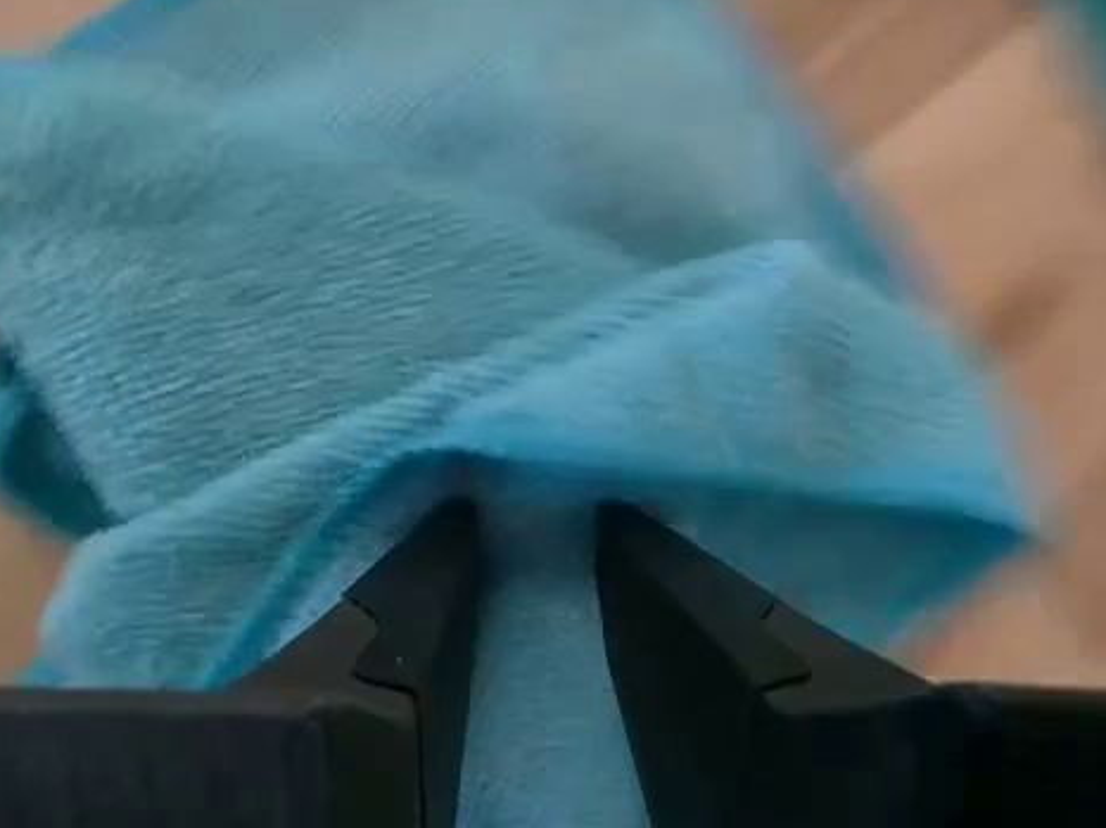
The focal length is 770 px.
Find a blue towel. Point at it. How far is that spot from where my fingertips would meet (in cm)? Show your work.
Where the fingertips would meet: pixel (547, 542), depth ≈ 11.0 cm
Blue towel: pixel (494, 380), depth ≈ 10.1 cm
Forward = object depth − fingertip depth = 10.1 − 11.0 = -0.9 cm
Right of the fingertips ≈ -0.8 cm
Down from the fingertips ≈ -2.3 cm
Distance = √(forward² + right² + down²) = √((-0.9)² + (-0.8)² + (-2.3)²) = 2.6 cm
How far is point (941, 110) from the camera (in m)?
0.160
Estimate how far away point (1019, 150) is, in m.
0.167
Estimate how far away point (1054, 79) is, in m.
0.170
